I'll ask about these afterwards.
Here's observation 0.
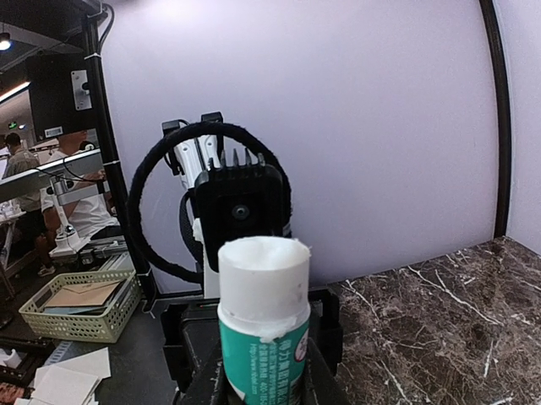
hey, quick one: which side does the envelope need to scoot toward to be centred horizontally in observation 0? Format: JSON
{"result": "right"}
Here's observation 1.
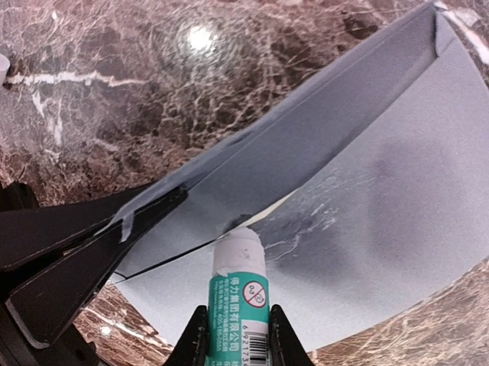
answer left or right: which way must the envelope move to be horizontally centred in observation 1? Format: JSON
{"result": "left"}
